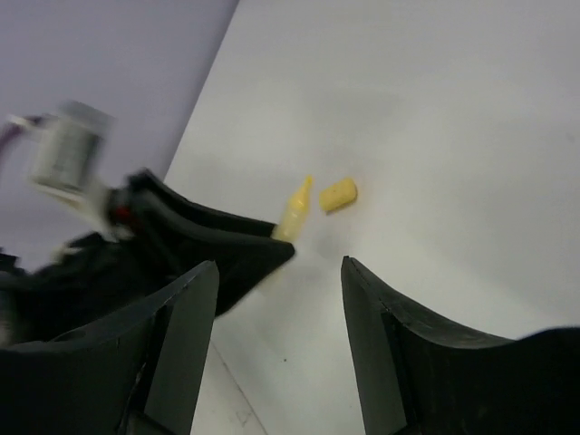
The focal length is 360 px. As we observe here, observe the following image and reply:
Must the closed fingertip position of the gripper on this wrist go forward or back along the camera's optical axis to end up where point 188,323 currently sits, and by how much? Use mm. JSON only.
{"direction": "back", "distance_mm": 41}

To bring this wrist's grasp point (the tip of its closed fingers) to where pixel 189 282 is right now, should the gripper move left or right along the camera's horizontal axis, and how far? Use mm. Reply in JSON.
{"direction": "left", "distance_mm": 27}

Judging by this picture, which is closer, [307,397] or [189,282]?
[189,282]

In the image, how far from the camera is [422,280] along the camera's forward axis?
0.928 feet

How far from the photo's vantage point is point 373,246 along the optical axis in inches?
12.83

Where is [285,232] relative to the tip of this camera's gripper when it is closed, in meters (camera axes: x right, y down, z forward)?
(0.000, -0.009, 0.141)

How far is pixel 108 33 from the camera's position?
0.649 m

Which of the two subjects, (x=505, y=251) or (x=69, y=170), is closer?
(x=69, y=170)

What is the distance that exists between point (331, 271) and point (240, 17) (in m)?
0.601

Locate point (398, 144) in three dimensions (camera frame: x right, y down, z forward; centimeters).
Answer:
(10.0, -7.1, 33.7)

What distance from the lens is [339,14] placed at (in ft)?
1.527

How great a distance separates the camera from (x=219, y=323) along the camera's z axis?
0.472 meters

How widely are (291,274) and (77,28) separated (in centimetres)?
59.2

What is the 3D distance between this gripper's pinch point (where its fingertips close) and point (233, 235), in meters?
0.111

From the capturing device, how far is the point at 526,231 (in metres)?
0.238

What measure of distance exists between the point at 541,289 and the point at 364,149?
0.660 feet

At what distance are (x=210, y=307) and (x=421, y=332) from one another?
8.6 centimetres

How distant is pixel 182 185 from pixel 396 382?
669mm

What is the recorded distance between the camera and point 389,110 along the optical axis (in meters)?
0.357

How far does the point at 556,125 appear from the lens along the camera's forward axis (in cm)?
24.2

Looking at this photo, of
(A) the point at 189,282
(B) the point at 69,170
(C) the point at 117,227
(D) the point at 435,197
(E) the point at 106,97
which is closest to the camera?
(A) the point at 189,282

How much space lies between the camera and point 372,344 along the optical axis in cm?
9.6

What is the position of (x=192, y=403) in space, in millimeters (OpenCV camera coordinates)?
(-31, 58, 112)

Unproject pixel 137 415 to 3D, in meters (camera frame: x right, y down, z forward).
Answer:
(-0.032, 0.040, 0.073)

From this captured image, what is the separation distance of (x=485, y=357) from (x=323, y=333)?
31.1 centimetres

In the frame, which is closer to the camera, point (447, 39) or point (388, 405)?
point (388, 405)

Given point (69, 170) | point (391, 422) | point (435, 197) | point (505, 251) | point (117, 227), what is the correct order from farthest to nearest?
1. point (435, 197)
2. point (505, 251)
3. point (117, 227)
4. point (69, 170)
5. point (391, 422)
